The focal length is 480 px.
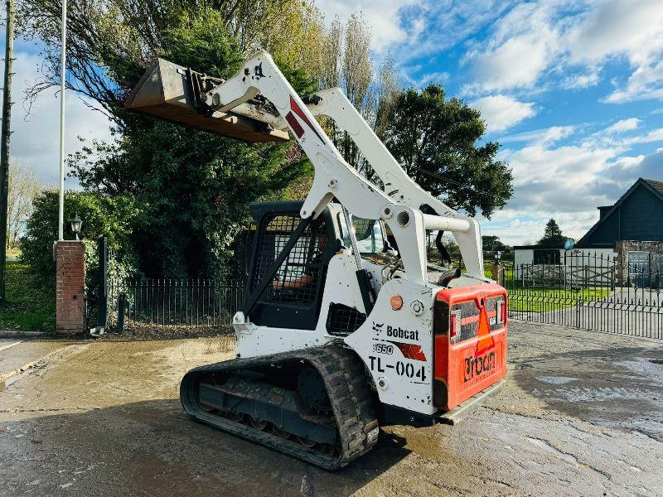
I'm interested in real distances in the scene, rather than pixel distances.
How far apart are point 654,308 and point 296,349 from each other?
17076 millimetres

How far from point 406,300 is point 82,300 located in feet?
29.4

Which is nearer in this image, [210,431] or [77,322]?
[210,431]

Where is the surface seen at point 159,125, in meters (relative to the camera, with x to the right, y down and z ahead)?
(-4.56, -3.26, 12.70)

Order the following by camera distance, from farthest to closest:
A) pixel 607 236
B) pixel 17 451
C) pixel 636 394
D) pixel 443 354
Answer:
pixel 607 236 > pixel 636 394 > pixel 17 451 > pixel 443 354

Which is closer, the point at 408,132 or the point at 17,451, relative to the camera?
the point at 17,451

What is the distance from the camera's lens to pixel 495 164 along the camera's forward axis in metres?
28.0

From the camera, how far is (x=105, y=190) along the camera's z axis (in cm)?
1482

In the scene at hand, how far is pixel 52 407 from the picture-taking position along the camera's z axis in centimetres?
568

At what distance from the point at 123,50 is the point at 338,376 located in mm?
16636

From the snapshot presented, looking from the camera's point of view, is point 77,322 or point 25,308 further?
point 25,308

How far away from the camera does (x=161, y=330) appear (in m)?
10.8

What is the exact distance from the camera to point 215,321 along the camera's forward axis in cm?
1164

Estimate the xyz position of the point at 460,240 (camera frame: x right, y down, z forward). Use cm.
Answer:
(131, -8, 485)

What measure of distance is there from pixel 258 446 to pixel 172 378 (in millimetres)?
3073

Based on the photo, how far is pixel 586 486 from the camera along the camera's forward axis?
12.6 ft

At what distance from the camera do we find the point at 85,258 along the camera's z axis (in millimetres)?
10523

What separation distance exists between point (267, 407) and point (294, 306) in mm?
999

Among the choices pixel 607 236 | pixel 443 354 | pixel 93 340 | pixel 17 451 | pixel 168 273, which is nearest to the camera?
pixel 443 354

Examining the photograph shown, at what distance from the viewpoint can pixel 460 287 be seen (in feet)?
13.3

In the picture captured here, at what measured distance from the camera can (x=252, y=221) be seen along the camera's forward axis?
17.8ft

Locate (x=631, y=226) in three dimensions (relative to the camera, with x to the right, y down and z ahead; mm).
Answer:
(21931, -1603, 34938)

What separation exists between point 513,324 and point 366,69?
1702cm
